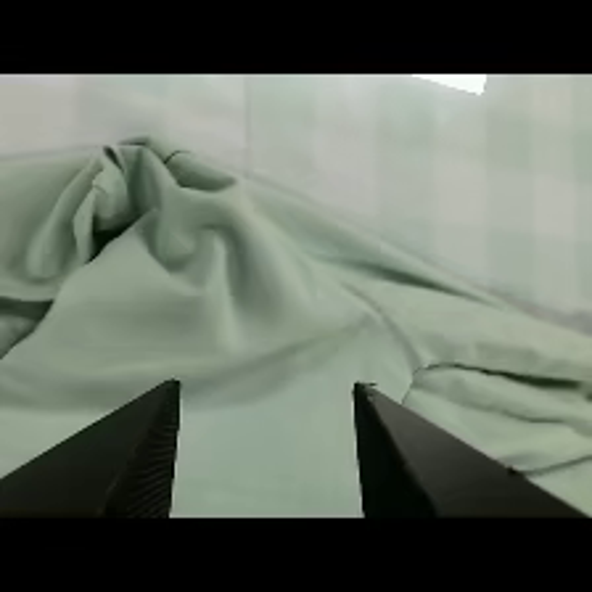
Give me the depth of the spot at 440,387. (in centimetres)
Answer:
35.0
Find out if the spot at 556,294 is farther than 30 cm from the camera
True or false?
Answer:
true
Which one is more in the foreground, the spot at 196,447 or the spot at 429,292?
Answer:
spot at 196,447
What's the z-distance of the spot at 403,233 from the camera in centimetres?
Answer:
34.3
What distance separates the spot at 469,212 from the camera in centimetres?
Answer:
36.6
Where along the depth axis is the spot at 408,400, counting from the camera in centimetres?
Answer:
33.8
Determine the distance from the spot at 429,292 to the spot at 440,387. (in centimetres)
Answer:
5.3
